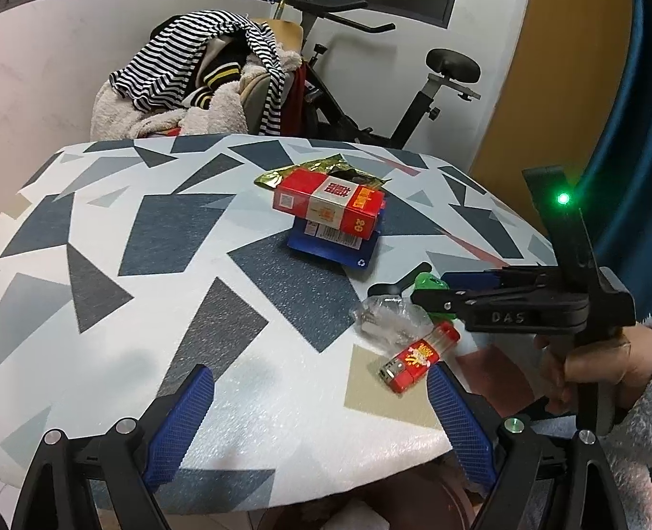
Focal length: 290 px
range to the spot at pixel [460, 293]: 19.7cm
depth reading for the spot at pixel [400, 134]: 102.1cm
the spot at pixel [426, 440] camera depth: 16.3cm
